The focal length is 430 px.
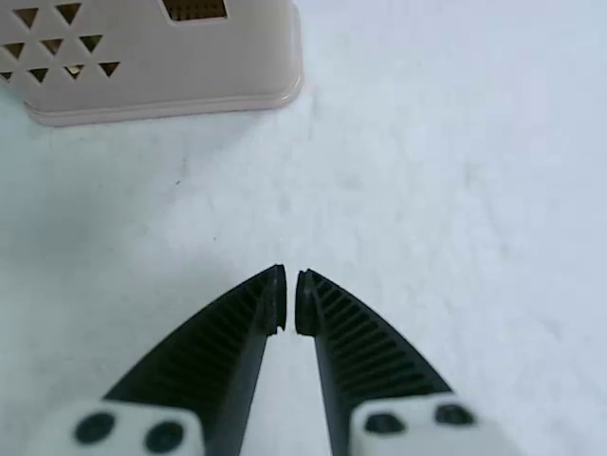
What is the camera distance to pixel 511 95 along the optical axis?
21.4 cm

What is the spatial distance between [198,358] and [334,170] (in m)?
0.126

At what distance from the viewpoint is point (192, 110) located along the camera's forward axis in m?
0.208

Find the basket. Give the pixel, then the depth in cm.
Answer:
(143, 66), 17.7 cm

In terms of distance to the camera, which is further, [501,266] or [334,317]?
[501,266]

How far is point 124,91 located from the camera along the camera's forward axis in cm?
19.0

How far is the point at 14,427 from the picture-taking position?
16.8 cm

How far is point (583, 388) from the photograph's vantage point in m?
0.168

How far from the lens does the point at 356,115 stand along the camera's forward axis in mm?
212

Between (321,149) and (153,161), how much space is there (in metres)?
0.081

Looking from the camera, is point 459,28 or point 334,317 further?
point 459,28

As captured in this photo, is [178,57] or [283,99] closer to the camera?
[178,57]

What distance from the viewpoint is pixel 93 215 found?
198mm

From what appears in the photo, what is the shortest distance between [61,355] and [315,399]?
106 mm

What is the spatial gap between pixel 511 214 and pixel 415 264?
0.164 ft

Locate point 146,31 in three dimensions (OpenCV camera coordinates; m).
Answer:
(-0.062, -0.073, 0.160)

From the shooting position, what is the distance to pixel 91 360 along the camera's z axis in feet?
0.578

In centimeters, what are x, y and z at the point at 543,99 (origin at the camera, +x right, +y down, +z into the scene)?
(11.4, -6.4, 21.2)
